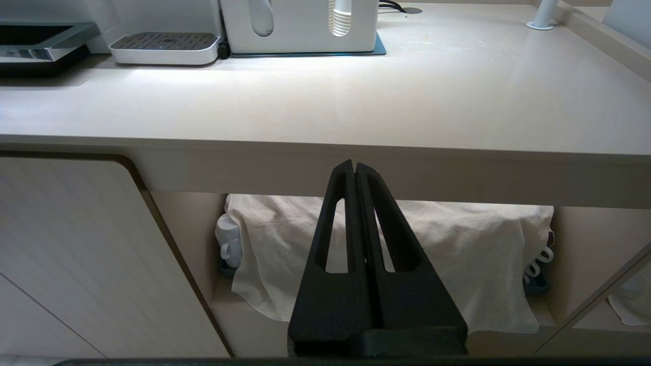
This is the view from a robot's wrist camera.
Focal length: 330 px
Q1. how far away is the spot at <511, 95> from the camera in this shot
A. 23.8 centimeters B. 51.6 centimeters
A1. B

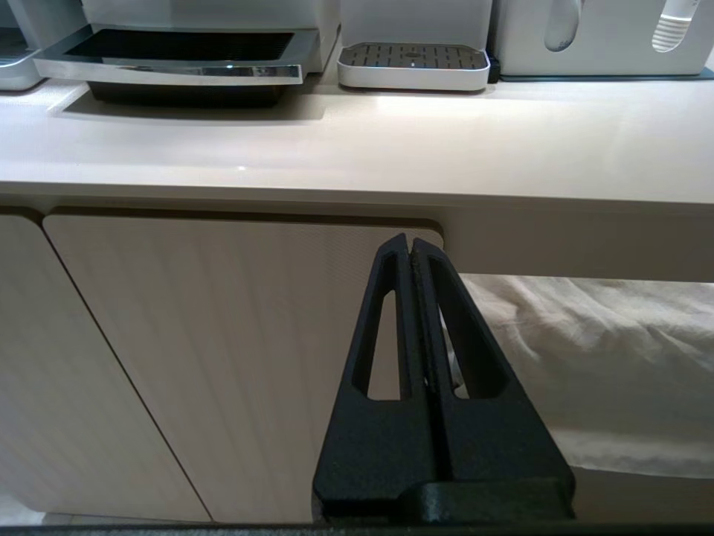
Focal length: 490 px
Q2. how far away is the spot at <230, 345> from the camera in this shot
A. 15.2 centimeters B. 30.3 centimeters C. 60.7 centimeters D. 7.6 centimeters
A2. C

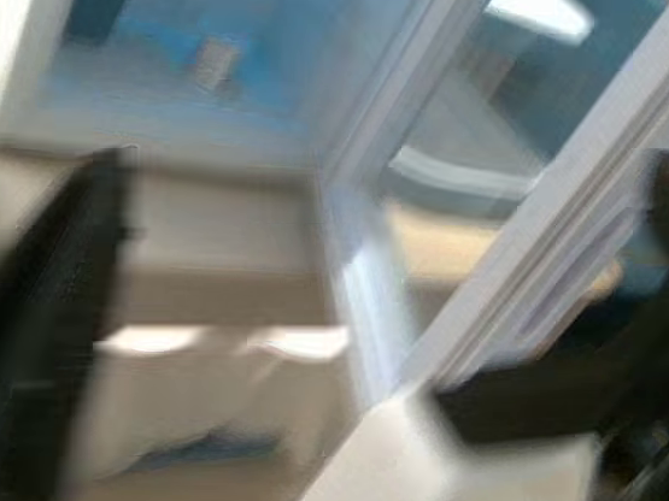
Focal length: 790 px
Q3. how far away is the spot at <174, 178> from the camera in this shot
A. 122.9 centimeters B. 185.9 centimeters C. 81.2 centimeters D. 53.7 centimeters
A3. C

